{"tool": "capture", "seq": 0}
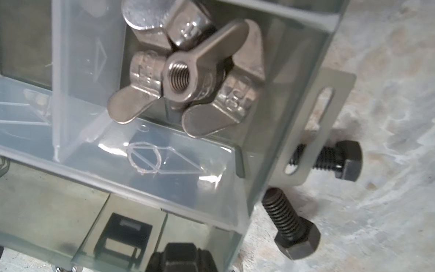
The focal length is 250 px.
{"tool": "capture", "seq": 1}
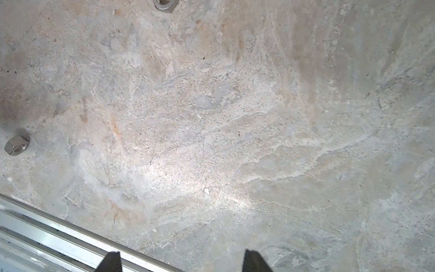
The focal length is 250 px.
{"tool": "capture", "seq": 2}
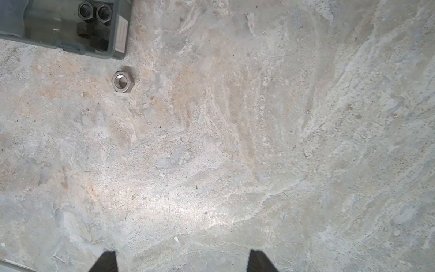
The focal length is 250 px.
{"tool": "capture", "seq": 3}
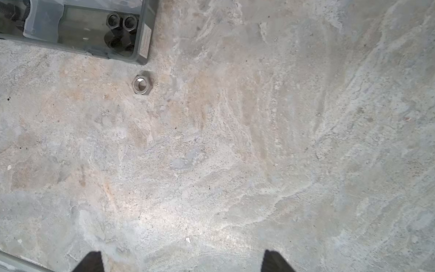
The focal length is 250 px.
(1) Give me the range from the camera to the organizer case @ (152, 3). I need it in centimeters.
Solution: Its depth is about 29.4 cm.
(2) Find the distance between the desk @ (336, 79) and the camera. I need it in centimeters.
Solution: Approximately 29.9 cm.
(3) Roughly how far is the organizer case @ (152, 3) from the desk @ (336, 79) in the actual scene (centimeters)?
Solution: It's about 23.5 cm.
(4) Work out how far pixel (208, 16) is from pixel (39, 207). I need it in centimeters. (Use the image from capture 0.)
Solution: Looks like 14.0 cm.
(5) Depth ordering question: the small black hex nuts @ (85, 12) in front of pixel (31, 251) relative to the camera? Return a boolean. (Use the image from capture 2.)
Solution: true
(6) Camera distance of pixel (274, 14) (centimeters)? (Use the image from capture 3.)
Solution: 30.2 cm from the camera.
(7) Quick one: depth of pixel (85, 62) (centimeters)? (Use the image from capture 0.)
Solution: 8.2 cm, roughly.
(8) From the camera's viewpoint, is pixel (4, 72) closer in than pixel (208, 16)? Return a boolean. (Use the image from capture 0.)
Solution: false
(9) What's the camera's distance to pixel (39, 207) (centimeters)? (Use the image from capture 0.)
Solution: Looks like 13.6 cm.
